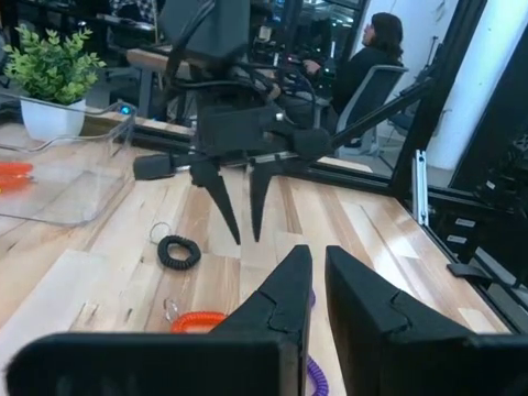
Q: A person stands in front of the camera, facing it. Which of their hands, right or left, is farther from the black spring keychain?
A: left
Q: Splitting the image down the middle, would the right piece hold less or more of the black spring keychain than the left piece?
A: less
